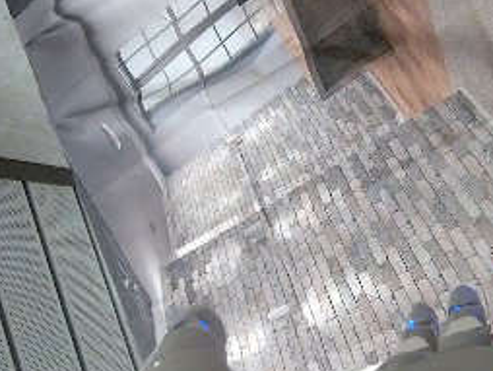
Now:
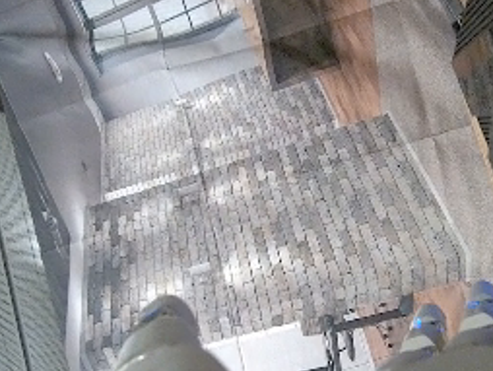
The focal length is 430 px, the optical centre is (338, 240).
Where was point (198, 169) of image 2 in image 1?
[260, 206]
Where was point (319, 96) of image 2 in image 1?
[374, 91]
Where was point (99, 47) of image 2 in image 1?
[147, 104]
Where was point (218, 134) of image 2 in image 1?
[274, 163]
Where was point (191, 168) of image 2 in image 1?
[252, 205]
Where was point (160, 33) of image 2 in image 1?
[200, 73]
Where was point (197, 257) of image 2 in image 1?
[273, 300]
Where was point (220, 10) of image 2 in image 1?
[254, 30]
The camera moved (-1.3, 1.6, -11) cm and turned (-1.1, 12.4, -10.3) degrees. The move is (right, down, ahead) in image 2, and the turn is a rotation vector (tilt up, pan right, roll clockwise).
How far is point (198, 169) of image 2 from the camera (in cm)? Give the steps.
Same point in image 1: (260, 206)
Lens distortion: small, but non-square pixels can throw off triangulation
Depth by eye ≈ 77.0 cm
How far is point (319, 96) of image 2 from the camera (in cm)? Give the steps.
Same point in image 1: (374, 91)
Lens distortion: small, but non-square pixels can throw off triangulation
Depth by eye ≈ 72.8 cm
